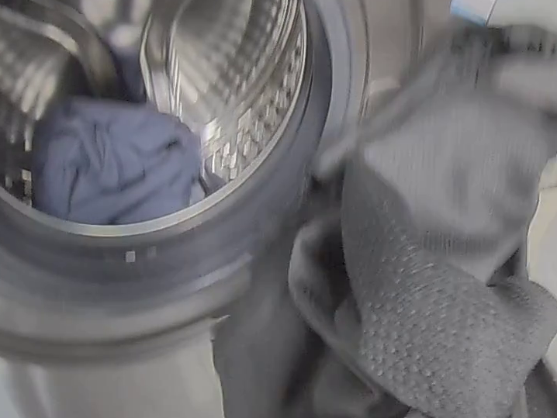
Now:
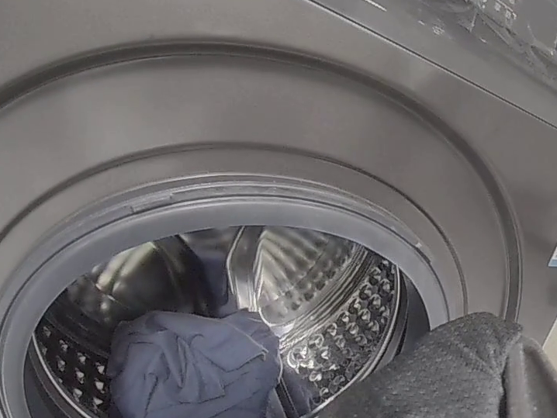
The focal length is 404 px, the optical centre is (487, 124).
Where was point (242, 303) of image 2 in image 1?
[160, 105]
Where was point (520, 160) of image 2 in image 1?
out of view
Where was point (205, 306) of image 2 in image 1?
[122, 103]
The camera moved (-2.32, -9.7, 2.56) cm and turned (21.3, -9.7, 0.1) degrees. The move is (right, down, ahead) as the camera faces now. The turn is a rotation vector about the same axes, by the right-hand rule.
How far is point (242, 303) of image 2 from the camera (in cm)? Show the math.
In image 1: (160, 105)
Lens distortion: too large to triangulate
Estimated depth: about 45.5 cm
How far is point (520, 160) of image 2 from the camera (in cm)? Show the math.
In image 1: out of view, so can't triangulate
Estimated depth: about 29.4 cm
